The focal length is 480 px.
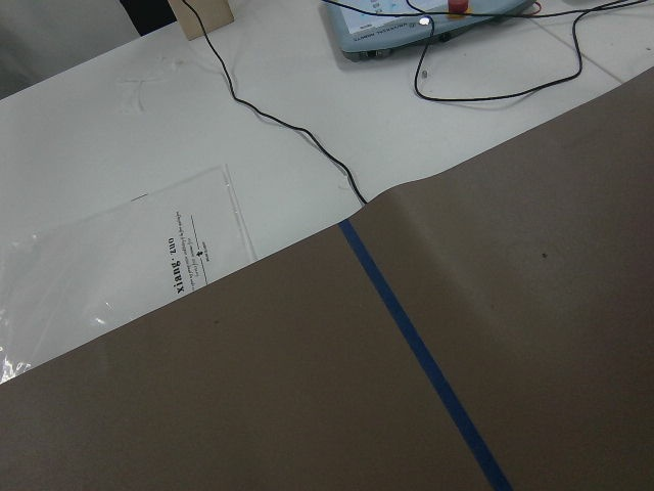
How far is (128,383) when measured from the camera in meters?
0.380

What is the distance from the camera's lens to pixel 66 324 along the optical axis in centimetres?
55.0

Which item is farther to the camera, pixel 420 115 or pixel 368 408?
pixel 420 115

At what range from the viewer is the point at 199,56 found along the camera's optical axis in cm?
81.7

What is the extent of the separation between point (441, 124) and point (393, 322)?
345 millimetres

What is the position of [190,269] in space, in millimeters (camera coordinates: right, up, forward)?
(-161, -25, 558)

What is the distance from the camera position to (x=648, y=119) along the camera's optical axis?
0.416 meters

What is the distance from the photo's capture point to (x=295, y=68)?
742mm

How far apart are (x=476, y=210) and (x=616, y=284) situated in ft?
0.385

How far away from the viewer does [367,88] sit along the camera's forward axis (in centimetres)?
68.0

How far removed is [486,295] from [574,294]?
6.1 centimetres

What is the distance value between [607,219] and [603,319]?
8.8cm

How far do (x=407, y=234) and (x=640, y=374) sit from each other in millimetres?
189

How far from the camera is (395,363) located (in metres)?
0.343

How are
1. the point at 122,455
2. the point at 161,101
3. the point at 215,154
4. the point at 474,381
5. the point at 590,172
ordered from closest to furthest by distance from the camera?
the point at 474,381
the point at 122,455
the point at 590,172
the point at 215,154
the point at 161,101

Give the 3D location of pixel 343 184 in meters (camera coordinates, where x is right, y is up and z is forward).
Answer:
(0.020, 0.079, 0.588)

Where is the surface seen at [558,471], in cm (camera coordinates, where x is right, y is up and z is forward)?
(13.9, -13.4, 28.5)

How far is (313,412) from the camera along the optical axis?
1.102ft

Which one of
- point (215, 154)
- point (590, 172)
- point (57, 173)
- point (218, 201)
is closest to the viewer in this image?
point (590, 172)

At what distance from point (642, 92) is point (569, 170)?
0.381ft

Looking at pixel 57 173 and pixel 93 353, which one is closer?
pixel 93 353

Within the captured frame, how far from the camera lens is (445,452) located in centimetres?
30.4

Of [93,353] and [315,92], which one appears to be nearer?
[93,353]
